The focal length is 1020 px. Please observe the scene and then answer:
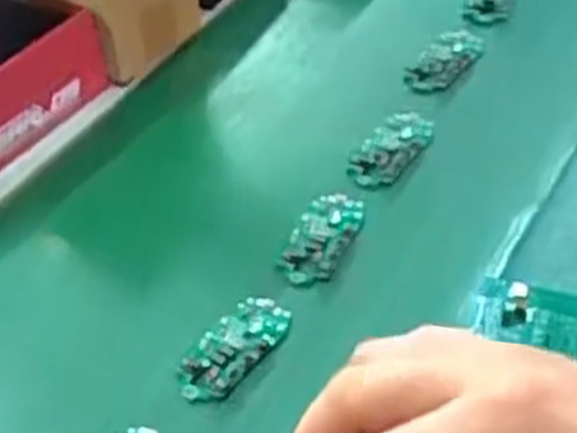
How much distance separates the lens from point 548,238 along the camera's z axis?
0.79 metres

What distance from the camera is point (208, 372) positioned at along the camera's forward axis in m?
0.69

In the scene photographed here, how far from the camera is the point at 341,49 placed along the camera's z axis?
94.5cm

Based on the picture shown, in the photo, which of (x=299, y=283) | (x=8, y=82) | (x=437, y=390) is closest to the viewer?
(x=437, y=390)

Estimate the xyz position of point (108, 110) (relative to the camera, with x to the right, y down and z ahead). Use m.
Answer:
(-0.160, -0.095, 0.900)

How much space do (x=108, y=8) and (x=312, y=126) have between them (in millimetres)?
220

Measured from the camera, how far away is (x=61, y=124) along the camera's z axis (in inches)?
33.82

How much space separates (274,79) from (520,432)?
71.9 cm

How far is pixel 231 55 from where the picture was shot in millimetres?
960

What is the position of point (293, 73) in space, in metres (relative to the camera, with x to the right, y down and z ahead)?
(0.005, -0.133, 0.944)

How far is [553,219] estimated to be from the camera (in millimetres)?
791

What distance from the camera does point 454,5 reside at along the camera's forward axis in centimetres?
100.0

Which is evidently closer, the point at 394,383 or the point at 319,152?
the point at 394,383

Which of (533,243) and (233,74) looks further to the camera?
(233,74)

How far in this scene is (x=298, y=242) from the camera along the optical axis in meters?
0.77

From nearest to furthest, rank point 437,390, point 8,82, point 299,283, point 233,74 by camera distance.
point 437,390
point 299,283
point 8,82
point 233,74

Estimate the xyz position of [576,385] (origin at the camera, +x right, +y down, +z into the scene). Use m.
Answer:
(0.073, 0.043, 0.265)

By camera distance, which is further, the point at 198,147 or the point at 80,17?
the point at 198,147

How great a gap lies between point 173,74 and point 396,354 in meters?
0.68

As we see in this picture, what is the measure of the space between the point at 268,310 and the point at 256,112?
280mm

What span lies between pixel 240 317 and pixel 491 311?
0.612ft

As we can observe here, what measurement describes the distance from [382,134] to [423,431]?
2.012 feet

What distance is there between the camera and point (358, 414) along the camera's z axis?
0.932 ft
